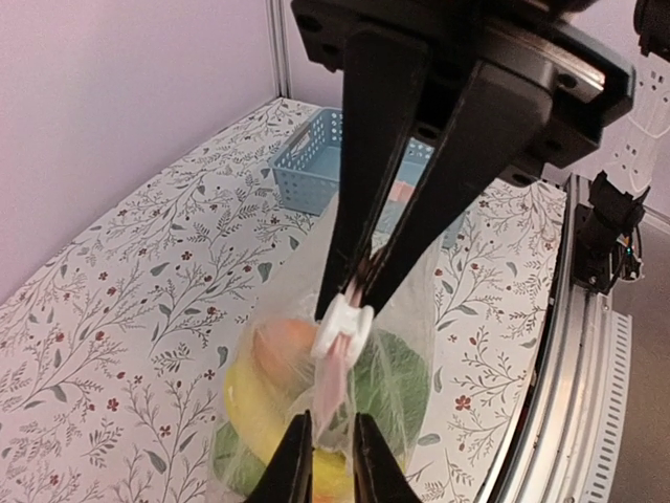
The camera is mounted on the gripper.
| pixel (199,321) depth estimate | 419 mm. |
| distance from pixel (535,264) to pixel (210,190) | 541 mm. |
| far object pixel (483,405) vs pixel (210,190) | Pixel (210,190). |
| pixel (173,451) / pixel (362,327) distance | 341 mm. |
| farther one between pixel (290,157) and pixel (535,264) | Pixel (290,157). |
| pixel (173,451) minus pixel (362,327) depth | 220 mm. |
